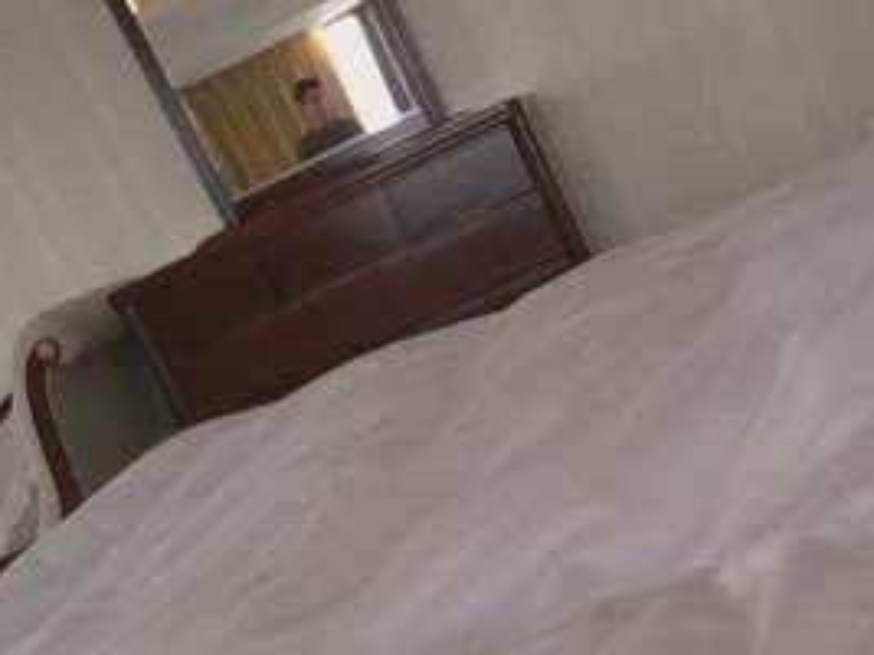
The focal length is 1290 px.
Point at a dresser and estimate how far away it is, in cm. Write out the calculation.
Pixel: (342, 263)
Edge pixels: (143, 344), (553, 179)
Span in the image = sqrt((553 - 143)**2 + (344 - 179)**2) = 442 px
True span ~ 114.2 cm
Distance = focal length * true span / span in the image = 1290 * 114.2 / 442 = 333.3 cm
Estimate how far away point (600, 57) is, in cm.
355.6
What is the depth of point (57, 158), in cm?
363.6
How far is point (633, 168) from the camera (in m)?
3.64
